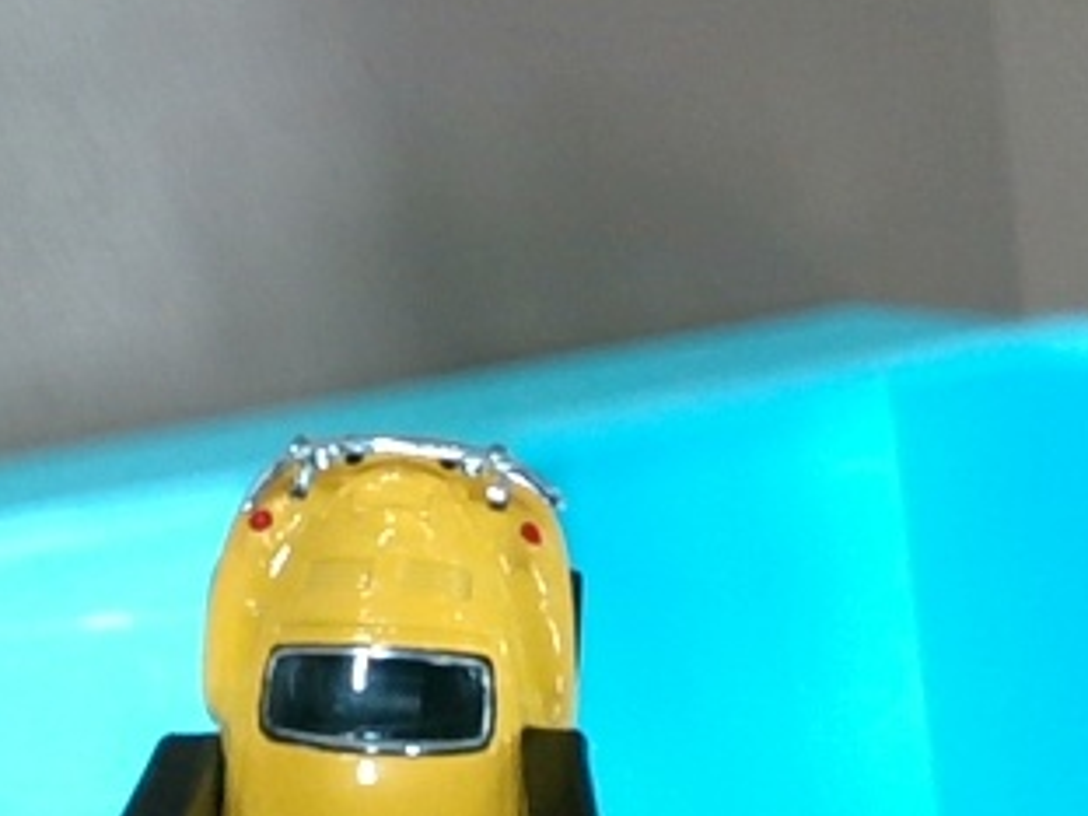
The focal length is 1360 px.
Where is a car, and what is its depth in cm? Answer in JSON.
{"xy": [390, 740], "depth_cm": 15.0}
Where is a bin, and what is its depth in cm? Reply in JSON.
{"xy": [1002, 597], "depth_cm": 33.2}
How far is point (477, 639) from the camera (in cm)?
15.5
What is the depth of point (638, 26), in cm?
34.0
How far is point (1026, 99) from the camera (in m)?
0.355
